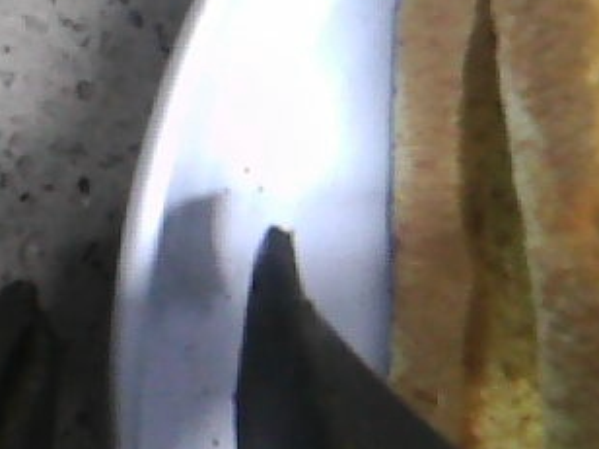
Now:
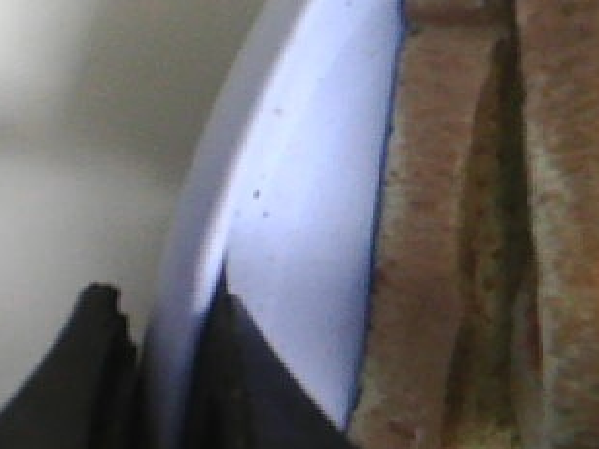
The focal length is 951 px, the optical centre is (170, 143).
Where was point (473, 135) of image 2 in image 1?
moved
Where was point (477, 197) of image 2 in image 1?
moved
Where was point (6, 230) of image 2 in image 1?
out of view
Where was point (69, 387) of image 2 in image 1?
on the gripper
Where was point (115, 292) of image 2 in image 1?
on the gripper
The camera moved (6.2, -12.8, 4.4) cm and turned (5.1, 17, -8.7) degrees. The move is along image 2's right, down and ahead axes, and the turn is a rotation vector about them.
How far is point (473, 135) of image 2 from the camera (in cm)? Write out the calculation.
Match in image 1: it moved, so can't triangulate
Depth ≈ 15.6 cm
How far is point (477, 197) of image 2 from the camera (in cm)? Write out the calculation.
Match in image 1: it moved, so can't triangulate
Depth ≈ 15.6 cm
